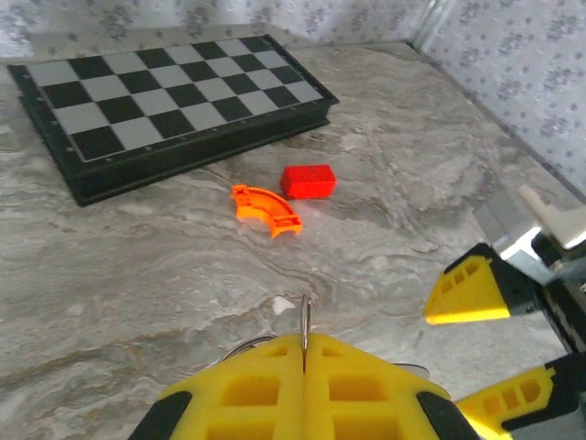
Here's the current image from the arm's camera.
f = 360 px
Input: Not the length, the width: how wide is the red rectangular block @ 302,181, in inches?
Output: The red rectangular block @ 302,181: about 1.5 inches.
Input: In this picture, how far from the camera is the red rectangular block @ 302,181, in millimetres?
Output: It's roughly 419 millimetres from the lens.
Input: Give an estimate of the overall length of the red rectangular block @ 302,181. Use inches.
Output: Looks like 2.6 inches.
